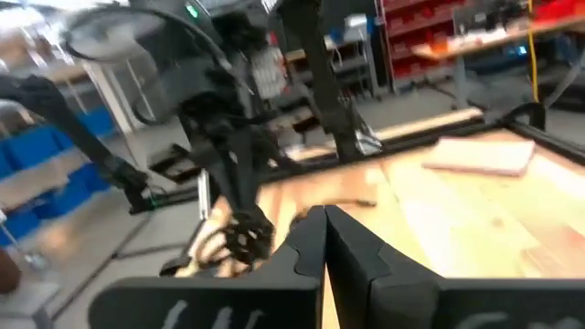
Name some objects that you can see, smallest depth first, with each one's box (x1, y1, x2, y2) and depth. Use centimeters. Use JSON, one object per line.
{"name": "wooden desk", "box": [259, 147, 585, 278], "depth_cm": 43.9}
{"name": "orange object", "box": [431, 39, 449, 53], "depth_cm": 244.5}
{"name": "wooden desk", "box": [411, 15, 585, 109], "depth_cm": 248.3}
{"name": "blue plastic bin", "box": [0, 141, 15, 180], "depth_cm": 265.9}
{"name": "blue plastic bin", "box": [3, 126, 60, 170], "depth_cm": 291.8}
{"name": "blue plastic bin", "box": [0, 207, 40, 247], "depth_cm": 296.2}
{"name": "blue plastic bin", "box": [35, 170, 90, 219], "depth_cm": 320.4}
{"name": "red storage rack", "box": [378, 0, 465, 91], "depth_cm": 401.9}

